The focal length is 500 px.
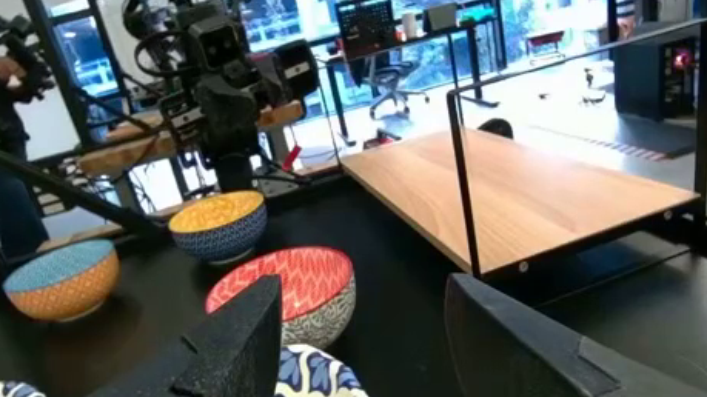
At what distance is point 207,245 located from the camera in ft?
1.842

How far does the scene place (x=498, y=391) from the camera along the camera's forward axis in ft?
0.270

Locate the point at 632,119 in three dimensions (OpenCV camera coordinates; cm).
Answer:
(186.0, -52.7, 343.7)

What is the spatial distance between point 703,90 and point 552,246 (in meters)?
0.161

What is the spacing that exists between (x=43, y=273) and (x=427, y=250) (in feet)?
1.385

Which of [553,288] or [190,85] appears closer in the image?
[553,288]

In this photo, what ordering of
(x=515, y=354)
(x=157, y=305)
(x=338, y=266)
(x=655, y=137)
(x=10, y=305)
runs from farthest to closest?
(x=655, y=137), (x=10, y=305), (x=157, y=305), (x=338, y=266), (x=515, y=354)

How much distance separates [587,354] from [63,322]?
0.585 m

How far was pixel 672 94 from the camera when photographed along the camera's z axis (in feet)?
11.168

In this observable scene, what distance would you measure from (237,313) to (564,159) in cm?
52.3

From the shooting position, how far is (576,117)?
146.22 inches

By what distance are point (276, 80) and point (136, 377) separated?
523mm

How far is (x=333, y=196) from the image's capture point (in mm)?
703

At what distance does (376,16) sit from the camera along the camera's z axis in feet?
12.328

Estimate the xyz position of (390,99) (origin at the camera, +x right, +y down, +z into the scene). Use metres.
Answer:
(0.285, -0.775, 3.977)

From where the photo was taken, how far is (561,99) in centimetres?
422.2

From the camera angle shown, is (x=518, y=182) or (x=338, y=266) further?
(x=518, y=182)

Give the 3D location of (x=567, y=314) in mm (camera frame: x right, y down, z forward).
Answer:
(160, 87, 378)

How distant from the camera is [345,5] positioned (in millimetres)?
3687

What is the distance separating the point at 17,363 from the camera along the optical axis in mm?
458

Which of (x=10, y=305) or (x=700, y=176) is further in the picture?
(x=10, y=305)

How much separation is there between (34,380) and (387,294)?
0.324 metres

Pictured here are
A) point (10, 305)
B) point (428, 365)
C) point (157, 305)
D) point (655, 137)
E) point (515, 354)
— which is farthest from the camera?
point (655, 137)
